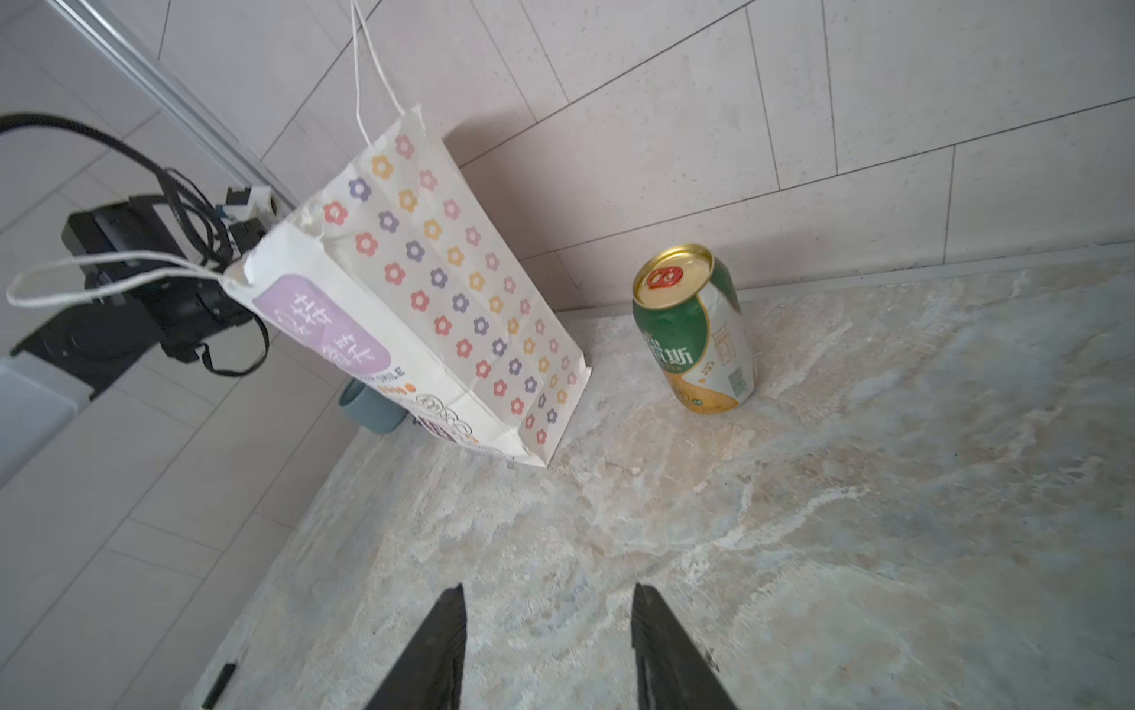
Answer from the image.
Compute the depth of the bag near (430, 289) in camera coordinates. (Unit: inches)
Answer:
11.0 inches
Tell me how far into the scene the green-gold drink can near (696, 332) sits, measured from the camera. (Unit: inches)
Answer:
9.9 inches
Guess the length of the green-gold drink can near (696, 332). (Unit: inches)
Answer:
4.8 inches
